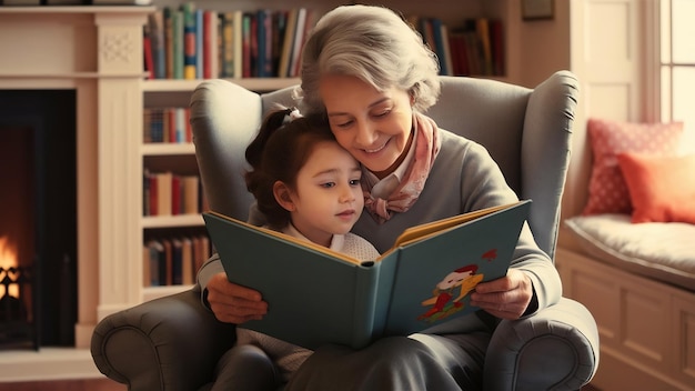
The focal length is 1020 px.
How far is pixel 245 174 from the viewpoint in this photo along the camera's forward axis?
6.89ft

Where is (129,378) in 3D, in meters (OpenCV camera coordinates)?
(-0.43, 0.36, 1.99)

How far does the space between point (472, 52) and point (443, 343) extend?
251 cm

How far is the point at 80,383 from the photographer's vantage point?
3738mm

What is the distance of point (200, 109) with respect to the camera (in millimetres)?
2293

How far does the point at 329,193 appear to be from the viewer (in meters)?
1.96

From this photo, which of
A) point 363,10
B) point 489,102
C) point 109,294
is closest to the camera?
point 363,10

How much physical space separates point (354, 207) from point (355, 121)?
17cm

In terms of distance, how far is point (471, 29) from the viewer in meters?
4.34

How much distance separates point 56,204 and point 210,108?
1844mm

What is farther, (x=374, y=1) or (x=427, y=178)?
(x=374, y=1)

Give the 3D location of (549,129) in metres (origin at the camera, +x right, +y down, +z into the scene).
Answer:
(0.45, -0.15, 2.26)

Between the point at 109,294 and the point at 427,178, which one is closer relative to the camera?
the point at 427,178

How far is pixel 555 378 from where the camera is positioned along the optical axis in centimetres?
183

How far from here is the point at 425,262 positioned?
5.35 feet

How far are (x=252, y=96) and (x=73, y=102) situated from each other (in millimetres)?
1651

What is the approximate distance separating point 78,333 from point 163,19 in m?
1.26

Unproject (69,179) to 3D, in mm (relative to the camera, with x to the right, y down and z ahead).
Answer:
(-1071, -62, 3938)

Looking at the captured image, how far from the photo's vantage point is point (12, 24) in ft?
12.5

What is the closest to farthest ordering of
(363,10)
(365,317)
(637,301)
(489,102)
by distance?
(365,317) → (363,10) → (489,102) → (637,301)

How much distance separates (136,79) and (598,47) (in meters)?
1.73

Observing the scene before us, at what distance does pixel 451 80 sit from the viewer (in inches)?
98.0

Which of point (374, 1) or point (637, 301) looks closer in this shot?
point (637, 301)
